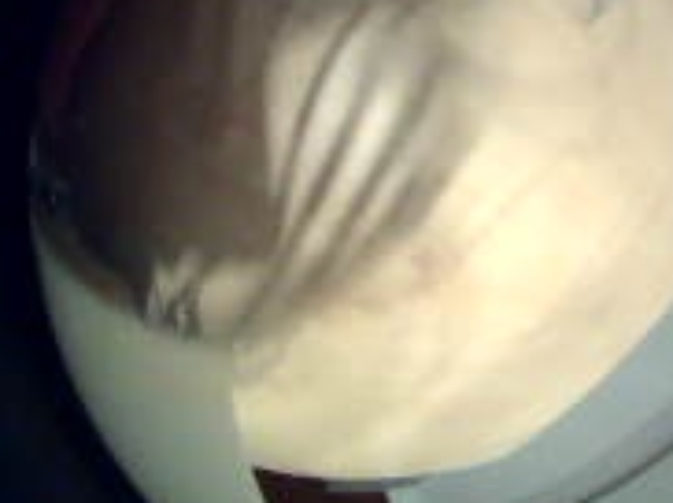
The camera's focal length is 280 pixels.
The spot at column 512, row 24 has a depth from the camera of 1.6 inches.
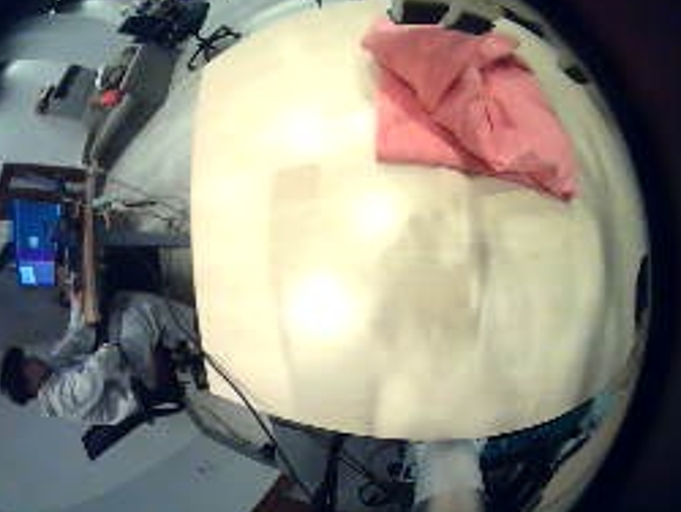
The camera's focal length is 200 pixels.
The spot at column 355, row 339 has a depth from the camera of 9.2 inches.
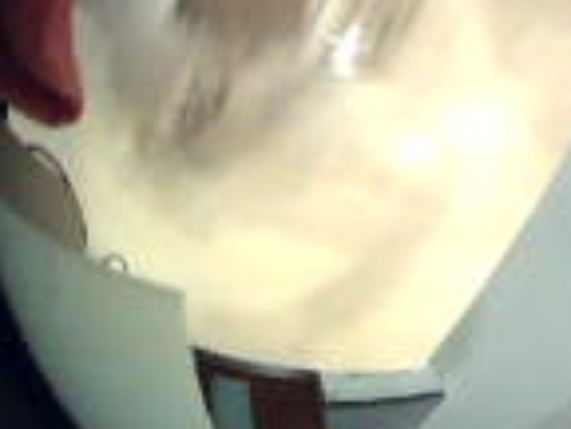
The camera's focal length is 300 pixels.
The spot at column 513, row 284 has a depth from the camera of 28.2 inches.
